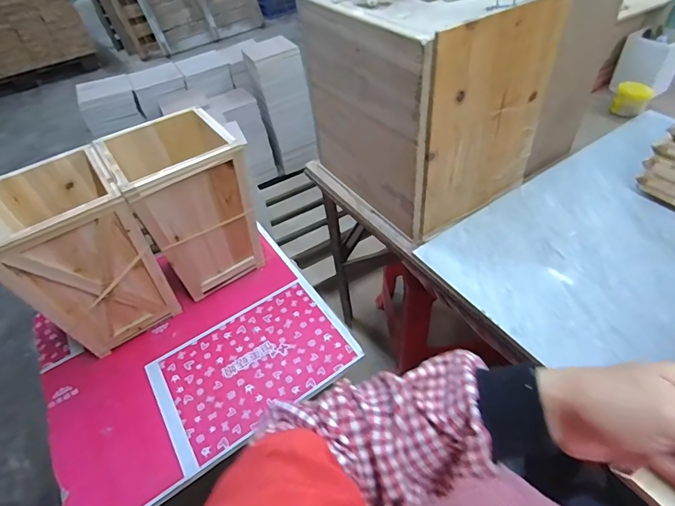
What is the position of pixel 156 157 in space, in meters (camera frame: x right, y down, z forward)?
(-0.433, -0.230, 0.983)

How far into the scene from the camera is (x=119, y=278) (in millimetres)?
874

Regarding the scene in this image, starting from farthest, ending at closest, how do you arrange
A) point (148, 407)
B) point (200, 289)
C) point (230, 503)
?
point (200, 289) → point (148, 407) → point (230, 503)

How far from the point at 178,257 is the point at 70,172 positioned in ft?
0.94

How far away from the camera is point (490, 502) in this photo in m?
0.57

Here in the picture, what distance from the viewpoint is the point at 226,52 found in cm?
173.8

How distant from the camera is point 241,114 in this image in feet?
5.47

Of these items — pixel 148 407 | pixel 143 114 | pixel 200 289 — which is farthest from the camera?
pixel 143 114

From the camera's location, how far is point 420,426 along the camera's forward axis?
0.29 meters

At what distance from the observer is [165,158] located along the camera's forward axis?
1.00 m

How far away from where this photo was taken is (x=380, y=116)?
2.154ft

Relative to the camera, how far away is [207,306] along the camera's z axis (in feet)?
3.46

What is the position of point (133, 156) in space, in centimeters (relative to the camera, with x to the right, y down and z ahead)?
(-47.0, -22.7, 95.2)

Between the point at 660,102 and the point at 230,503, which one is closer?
the point at 230,503

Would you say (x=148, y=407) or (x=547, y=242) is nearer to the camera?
(x=547, y=242)

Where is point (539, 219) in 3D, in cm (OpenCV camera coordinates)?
(38.8, -6.6, 75.3)

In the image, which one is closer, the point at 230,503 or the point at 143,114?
the point at 230,503

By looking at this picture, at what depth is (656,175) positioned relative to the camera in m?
0.72

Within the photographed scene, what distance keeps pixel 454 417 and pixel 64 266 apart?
30.91 inches

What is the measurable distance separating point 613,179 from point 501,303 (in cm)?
43.1

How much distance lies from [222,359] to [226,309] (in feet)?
0.47

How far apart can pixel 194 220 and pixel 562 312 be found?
2.511ft

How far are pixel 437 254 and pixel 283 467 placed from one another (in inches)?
20.59
